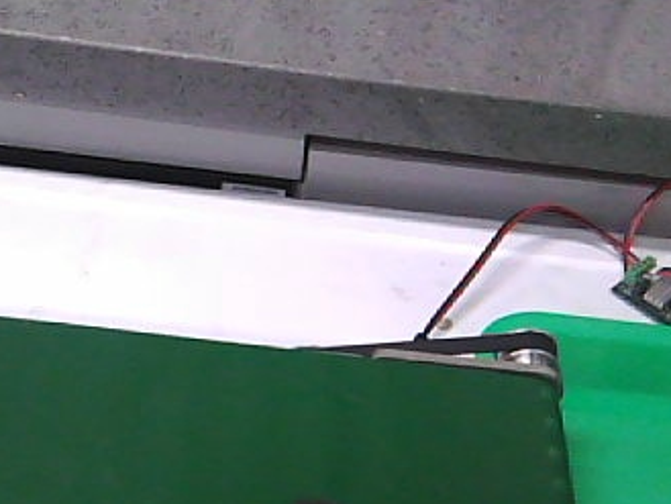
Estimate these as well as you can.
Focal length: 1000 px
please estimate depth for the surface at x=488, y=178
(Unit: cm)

58.8 cm

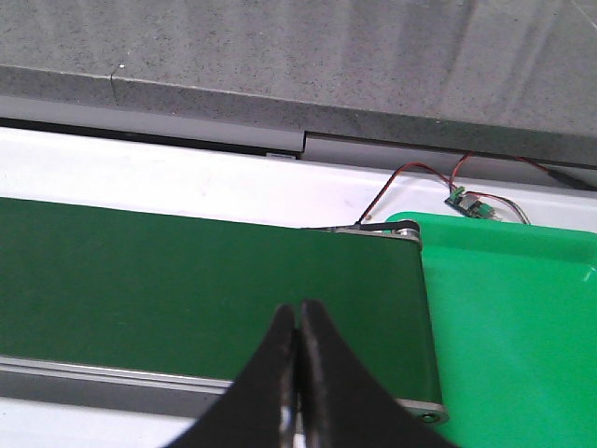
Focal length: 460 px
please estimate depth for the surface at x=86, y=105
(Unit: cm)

55.0 cm

